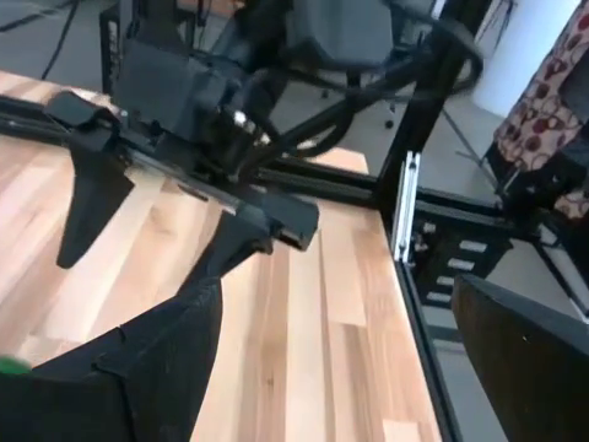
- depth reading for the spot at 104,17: 7.5 feet
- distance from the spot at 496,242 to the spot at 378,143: 7.7 feet
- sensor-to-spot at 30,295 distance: 1.2 feet
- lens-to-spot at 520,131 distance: 8.7 feet
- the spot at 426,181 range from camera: 8.6 feet
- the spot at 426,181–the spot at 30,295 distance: 8.3 feet
